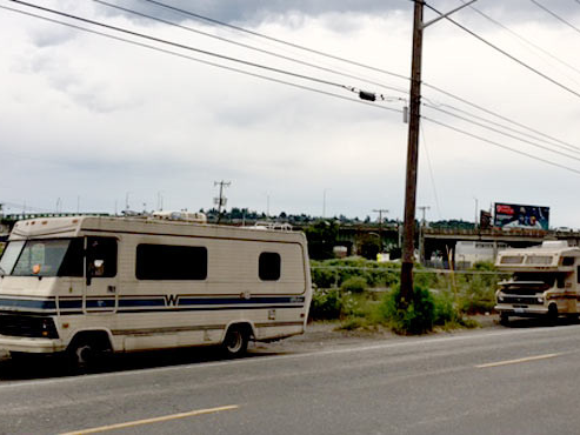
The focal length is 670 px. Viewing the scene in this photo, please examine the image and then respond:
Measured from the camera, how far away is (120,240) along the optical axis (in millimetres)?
11802

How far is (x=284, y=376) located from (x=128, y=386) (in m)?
2.52

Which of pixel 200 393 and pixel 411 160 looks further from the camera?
pixel 411 160

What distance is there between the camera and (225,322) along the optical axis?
43.7 ft

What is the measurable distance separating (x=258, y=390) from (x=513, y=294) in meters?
15.9

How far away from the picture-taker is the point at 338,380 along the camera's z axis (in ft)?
35.0

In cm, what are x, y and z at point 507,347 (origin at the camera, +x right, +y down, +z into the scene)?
(512, 306, 1556)

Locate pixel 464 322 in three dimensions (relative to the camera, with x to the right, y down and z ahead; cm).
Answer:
(567, 343, 2156)

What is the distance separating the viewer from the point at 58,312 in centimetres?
1079

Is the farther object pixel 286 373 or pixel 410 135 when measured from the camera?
pixel 410 135

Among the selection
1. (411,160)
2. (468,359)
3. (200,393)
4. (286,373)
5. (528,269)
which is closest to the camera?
(200,393)

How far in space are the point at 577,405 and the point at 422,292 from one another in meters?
11.1

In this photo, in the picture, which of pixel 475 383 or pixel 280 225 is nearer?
pixel 475 383

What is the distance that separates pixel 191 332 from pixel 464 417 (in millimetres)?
6065

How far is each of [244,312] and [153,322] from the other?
7.08ft

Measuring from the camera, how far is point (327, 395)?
940 centimetres

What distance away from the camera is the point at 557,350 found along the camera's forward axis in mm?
14901

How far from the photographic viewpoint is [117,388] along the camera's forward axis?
9.65 metres

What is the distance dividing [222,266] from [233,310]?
95 centimetres

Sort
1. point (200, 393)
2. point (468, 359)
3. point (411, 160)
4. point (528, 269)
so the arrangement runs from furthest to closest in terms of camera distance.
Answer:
point (528, 269) > point (411, 160) > point (468, 359) > point (200, 393)

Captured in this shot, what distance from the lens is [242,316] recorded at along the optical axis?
13.6 metres

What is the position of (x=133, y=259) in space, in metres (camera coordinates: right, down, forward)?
(-2.80, 0.75, 11.94)

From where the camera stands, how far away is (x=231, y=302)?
13.4 metres
